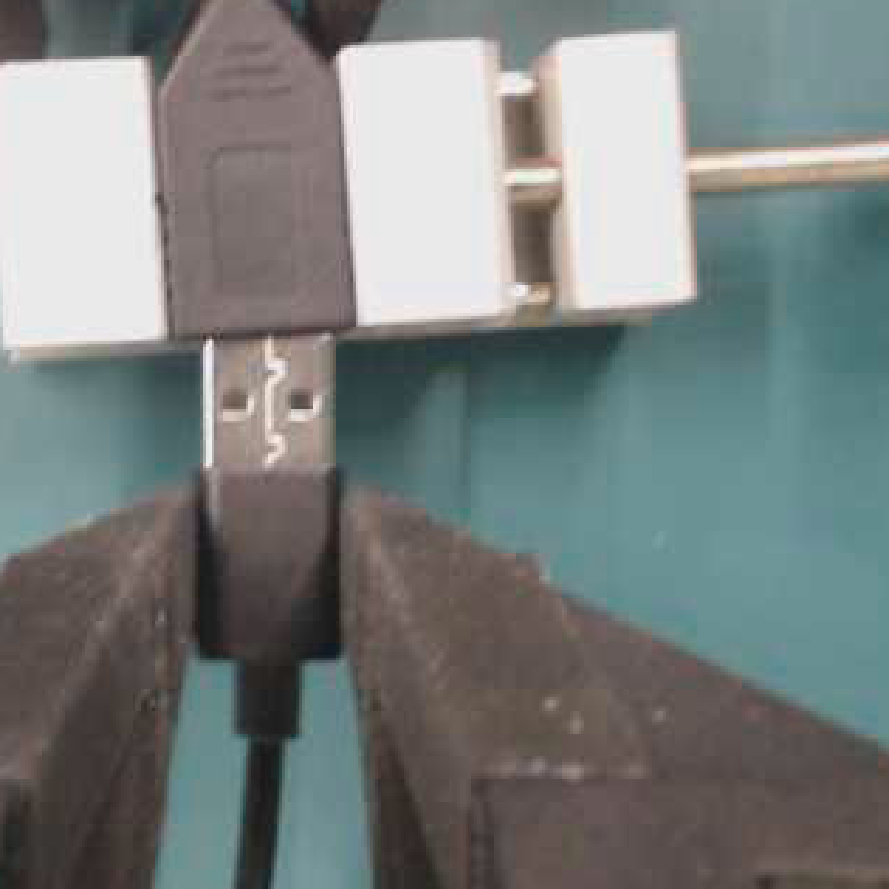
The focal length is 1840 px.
(1) Let's figure out how wide the white clamp block seen at (613, 105) is. Answer in a sentence.
Solution: The true width of the white clamp block seen at (613, 105) is 1.1 cm.
